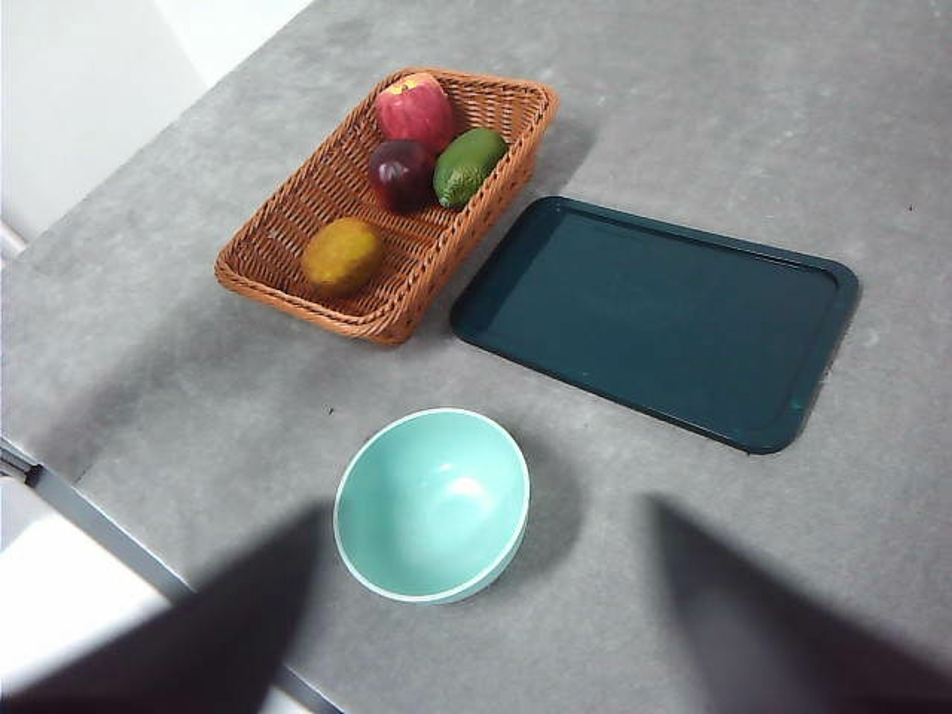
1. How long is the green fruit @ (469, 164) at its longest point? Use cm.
7.7 cm.
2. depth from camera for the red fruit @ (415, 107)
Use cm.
59.8 cm.
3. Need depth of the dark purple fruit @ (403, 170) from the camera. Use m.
0.569 m.
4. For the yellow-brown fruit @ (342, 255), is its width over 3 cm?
Yes.
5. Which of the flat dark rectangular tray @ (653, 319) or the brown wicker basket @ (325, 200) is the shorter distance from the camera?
The flat dark rectangular tray.
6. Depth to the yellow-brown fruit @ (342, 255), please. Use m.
0.536 m.
